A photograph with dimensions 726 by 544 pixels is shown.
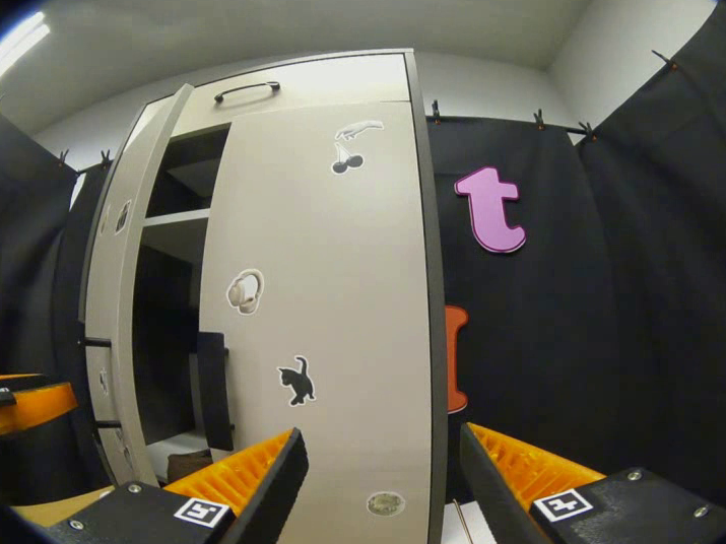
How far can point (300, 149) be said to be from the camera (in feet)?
1.193

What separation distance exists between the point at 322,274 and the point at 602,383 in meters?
0.773

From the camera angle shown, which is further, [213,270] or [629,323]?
[629,323]

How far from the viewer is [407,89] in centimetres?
38.3

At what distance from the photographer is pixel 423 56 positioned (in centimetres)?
134.3

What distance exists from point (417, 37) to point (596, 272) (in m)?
1.646

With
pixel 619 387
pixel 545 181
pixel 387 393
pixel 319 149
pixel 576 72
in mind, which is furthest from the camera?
pixel 576 72

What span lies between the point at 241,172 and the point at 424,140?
229 mm

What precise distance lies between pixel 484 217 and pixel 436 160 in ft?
0.706

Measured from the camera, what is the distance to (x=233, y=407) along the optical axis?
0.305 meters

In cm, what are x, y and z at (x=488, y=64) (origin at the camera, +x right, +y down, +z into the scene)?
(66.1, -128.2, 130.7)

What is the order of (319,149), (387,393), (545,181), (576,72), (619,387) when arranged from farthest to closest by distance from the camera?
(576,72) → (545,181) → (619,387) → (319,149) → (387,393)

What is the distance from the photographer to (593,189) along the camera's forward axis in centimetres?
73.5

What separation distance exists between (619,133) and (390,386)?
3.175 ft

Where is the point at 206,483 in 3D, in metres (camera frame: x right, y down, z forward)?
(-0.058, 0.086, 0.082)

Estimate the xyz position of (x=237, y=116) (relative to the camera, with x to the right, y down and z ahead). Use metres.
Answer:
(-0.190, -0.263, 0.404)

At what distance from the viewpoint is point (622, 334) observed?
1.999ft

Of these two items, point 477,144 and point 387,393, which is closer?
point 387,393

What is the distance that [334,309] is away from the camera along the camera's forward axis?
1.046ft

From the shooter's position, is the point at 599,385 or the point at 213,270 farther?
the point at 599,385

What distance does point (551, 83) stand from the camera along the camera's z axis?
1257 millimetres

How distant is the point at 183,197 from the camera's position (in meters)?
0.582

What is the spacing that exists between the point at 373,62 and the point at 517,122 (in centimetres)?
61.4
